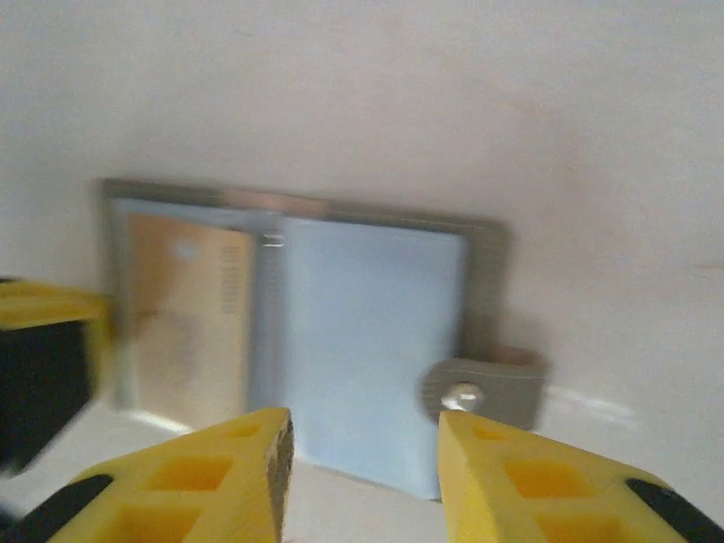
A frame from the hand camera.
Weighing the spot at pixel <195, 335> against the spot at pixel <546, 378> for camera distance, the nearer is the spot at pixel <546, 378>.
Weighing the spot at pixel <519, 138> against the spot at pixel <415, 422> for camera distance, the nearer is the spot at pixel <519, 138>.
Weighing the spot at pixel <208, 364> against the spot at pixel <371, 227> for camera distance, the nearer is the spot at pixel <371, 227>.
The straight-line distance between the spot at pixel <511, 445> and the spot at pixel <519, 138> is 9 cm.
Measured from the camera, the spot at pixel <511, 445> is 7 cm away.
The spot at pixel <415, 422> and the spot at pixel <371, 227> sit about 7 cm from each other.
